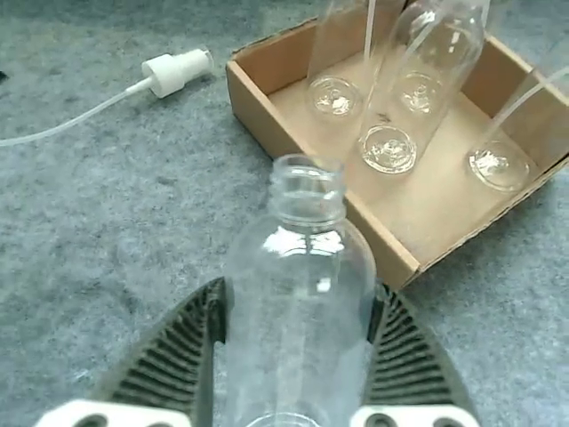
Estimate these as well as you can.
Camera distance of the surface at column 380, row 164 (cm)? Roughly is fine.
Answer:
Maybe 25 centimetres.
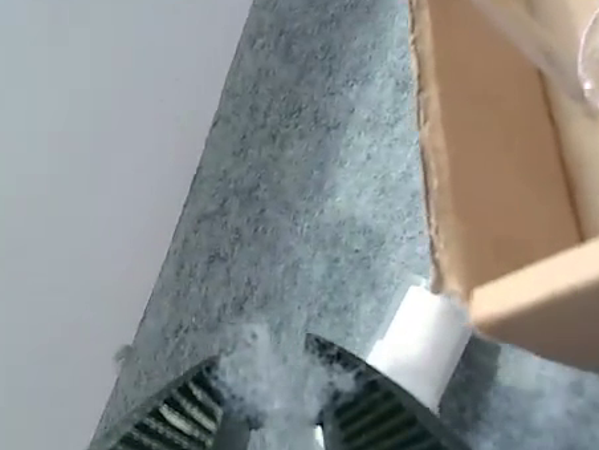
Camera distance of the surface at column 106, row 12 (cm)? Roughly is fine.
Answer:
Maybe 28 centimetres.
